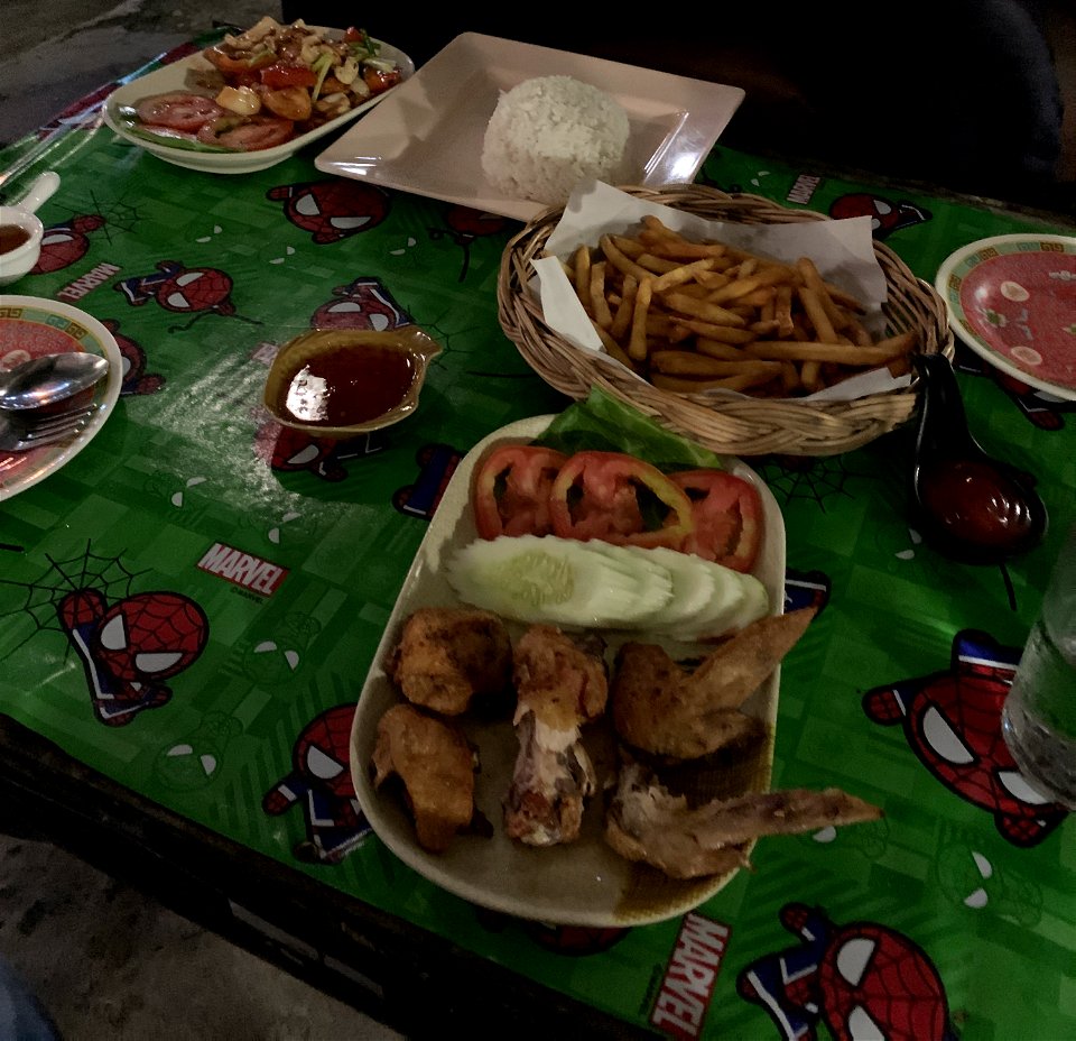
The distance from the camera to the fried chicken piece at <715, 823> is 427 mm.
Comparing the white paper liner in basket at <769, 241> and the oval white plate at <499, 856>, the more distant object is the white paper liner in basket.
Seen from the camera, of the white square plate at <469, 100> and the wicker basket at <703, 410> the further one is the white square plate.
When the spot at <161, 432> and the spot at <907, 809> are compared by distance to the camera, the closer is the spot at <907, 809>.
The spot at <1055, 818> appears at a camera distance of 477 mm.
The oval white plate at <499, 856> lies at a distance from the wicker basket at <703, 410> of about 235 mm.
